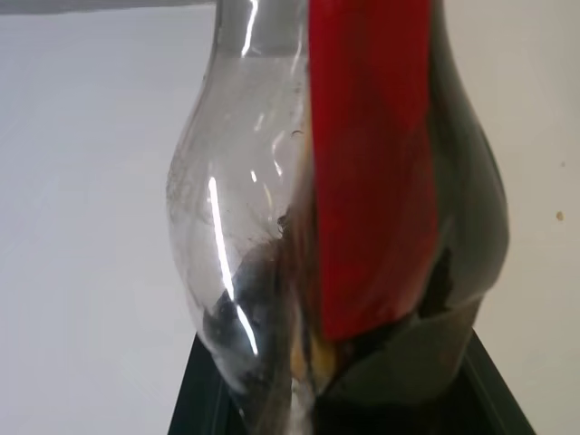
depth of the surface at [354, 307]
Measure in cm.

Close to 11.1cm.

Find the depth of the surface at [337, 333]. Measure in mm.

75mm from the camera.

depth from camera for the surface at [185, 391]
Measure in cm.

Looks like 6.3cm.

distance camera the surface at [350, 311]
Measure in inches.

I'd estimate 4.1in.

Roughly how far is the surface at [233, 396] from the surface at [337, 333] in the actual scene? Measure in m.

0.024m or so.

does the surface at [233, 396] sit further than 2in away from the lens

yes

